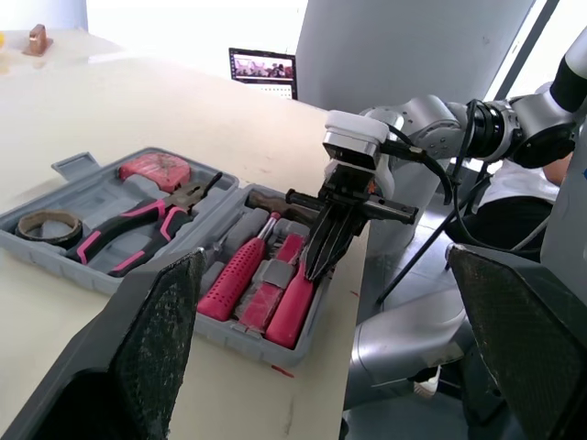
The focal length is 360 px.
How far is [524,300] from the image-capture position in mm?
71

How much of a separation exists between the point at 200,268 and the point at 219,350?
152 mm

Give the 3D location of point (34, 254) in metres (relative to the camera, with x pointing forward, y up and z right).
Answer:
(0.249, -0.022, -0.184)

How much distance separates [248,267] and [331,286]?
0.08 m

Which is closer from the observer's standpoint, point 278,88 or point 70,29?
point 70,29

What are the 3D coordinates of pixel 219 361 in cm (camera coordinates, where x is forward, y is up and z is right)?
(22.9, -8.8, -4.9)

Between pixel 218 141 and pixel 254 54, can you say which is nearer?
pixel 218 141

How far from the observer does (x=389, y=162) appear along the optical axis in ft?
1.07

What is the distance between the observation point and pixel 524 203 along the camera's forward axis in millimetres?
977

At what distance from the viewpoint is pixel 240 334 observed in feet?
0.75

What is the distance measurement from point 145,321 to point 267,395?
0.18 metres

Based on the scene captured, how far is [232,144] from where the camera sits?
1.680ft

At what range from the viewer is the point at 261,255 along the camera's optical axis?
0.30 m

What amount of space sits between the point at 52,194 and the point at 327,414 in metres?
0.28

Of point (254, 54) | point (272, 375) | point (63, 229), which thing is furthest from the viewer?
point (254, 54)

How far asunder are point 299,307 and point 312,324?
15 mm

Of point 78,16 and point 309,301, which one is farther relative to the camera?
point 78,16

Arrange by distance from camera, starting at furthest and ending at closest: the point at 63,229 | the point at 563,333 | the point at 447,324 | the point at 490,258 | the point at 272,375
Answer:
the point at 447,324
the point at 63,229
the point at 272,375
the point at 490,258
the point at 563,333

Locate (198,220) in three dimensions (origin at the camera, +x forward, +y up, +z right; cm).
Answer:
(31.2, 0.2, -8.5)

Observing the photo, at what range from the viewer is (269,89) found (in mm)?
1143

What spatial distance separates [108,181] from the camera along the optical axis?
344 mm

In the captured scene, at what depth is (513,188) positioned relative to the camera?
1.02 metres

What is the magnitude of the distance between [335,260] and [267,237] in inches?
2.69
